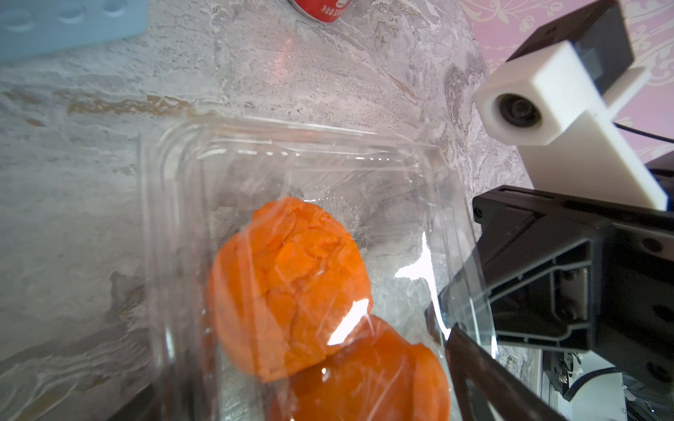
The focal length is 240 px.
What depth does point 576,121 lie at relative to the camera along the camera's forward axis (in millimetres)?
110

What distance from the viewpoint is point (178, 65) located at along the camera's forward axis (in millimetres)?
129

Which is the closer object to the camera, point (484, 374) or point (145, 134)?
point (484, 374)

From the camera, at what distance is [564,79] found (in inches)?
3.86

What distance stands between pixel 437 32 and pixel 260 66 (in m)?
0.320

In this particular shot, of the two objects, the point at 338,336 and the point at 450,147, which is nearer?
the point at 338,336

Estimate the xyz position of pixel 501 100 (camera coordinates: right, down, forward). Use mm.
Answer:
(83, -50, 117)

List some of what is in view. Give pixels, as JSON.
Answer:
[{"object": "clear clamshell container", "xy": [174, 226]}]

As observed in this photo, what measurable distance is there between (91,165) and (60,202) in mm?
17

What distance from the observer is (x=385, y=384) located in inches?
3.31

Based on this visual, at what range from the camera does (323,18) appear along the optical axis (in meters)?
0.189

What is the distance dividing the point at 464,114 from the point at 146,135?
38.8 centimetres

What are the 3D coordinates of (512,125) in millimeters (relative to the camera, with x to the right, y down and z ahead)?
(91, -39, 121)

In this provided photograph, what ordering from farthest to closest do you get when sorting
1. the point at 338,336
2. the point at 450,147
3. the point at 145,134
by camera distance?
1. the point at 450,147
2. the point at 145,134
3. the point at 338,336

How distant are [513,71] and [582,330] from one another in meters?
0.132

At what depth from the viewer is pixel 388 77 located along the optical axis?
0.821ft

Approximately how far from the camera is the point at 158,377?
10.0 cm

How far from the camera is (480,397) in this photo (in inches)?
3.19
